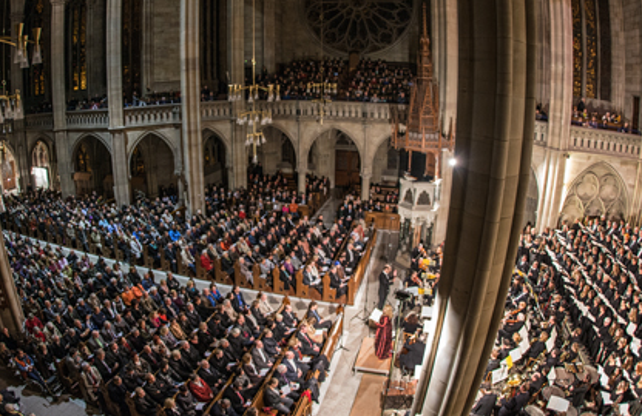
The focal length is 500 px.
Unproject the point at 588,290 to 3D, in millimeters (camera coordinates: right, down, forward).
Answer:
(6306, 1930, 12528)

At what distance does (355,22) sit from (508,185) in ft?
84.6

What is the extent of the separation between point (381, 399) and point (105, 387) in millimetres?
5418

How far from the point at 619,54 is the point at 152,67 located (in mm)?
20642

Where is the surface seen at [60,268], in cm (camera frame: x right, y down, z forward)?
(-791, 185, 1469)

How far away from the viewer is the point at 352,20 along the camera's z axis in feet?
95.9

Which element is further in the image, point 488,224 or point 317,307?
point 317,307

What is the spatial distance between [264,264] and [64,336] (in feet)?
18.5

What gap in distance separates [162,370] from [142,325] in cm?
161

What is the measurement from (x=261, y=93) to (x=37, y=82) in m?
12.6

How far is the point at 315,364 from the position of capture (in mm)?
10513

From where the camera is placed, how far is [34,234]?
60.6 feet

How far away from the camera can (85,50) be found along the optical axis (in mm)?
24976

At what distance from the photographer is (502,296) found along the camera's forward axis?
21.6 feet

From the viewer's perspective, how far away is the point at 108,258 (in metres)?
16.8

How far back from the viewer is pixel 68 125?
22721 mm

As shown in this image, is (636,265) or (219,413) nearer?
(219,413)

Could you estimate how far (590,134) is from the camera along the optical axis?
59.2ft

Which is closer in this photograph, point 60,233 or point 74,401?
point 74,401

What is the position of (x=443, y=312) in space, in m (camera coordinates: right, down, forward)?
(1.61, 1.38, 6.89)

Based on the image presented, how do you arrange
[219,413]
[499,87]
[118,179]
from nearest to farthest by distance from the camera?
[499,87], [219,413], [118,179]

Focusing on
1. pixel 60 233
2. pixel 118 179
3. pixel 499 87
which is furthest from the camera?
pixel 118 179

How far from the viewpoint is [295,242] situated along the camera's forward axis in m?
16.7
